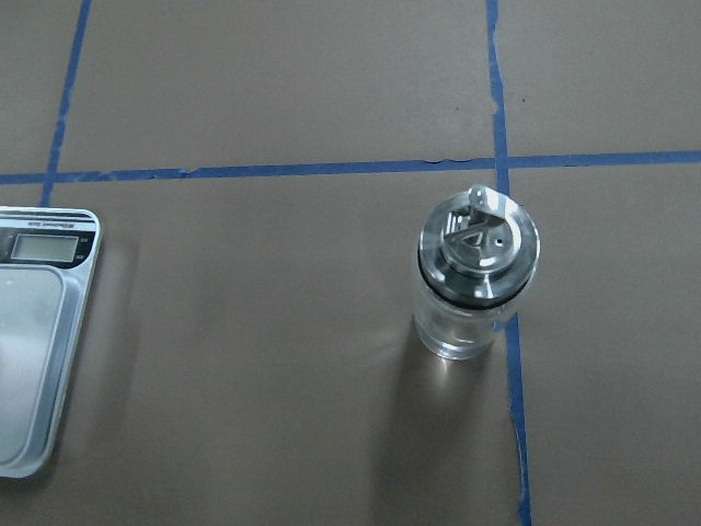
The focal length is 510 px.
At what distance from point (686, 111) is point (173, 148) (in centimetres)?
42.7

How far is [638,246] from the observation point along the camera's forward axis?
14.83 inches

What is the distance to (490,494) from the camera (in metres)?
0.339

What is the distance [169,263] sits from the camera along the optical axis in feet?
1.359

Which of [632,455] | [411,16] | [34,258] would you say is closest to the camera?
[632,455]

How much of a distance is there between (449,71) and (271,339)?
27.2 cm

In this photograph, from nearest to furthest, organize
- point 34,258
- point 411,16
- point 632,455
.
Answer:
point 632,455 < point 34,258 < point 411,16

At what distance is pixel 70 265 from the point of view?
400mm

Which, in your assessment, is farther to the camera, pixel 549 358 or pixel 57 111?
pixel 57 111

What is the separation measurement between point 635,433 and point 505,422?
8.5 centimetres

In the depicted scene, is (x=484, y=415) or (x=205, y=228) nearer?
(x=484, y=415)

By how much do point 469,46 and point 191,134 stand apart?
256mm

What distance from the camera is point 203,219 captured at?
1.387 feet

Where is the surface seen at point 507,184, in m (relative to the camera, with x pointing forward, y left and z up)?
(0.402, -0.124, 0.061)

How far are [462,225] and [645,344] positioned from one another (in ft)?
0.732

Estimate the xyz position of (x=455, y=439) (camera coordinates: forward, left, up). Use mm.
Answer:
(351, -72, -124)

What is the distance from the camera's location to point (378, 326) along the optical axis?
38.0 centimetres

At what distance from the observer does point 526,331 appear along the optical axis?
36.8 centimetres

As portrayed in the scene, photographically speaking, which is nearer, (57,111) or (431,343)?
(431,343)

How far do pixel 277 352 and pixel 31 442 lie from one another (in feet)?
0.608

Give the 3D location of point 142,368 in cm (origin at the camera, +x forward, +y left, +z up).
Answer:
(39.0, 16.1, -8.3)

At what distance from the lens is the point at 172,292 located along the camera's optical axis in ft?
1.333

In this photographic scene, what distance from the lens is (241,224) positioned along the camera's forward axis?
0.417 metres
